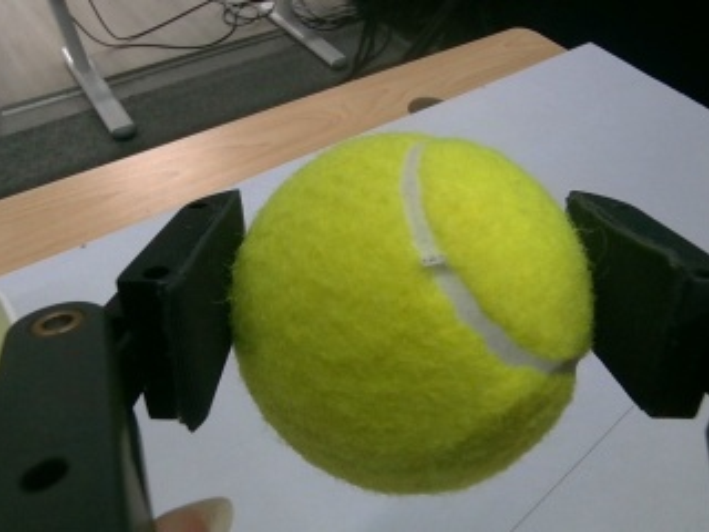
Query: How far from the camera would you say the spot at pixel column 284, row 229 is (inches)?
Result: approximately 3.3 in
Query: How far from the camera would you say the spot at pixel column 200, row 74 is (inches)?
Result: approximately 67.8 in
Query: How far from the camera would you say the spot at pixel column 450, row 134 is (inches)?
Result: approximately 17.4 in
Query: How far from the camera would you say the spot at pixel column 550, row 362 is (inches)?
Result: approximately 3.0 in
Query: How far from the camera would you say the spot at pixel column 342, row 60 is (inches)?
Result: approximately 70.6 in
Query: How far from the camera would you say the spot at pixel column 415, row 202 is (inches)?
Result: approximately 3.0 in
